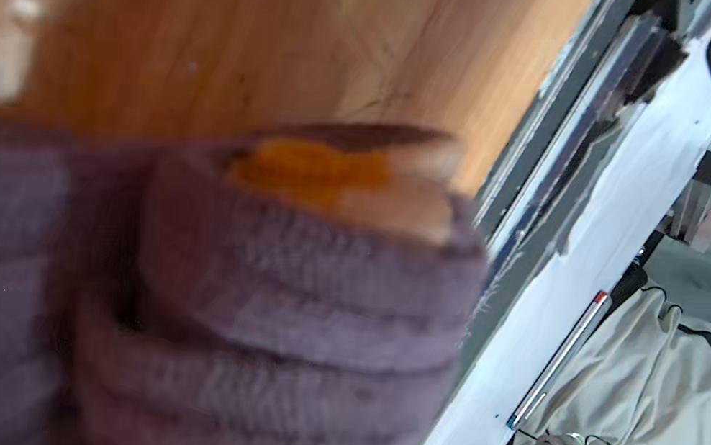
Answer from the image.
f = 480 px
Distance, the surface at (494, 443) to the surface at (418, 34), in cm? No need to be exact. approx. 51 cm
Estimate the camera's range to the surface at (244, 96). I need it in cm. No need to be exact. approx. 7 cm
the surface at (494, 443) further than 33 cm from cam yes
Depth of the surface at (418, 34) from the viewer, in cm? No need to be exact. approx. 10 cm
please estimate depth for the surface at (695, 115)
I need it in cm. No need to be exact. approx. 40 cm
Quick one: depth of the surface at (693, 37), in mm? approx. 262 mm
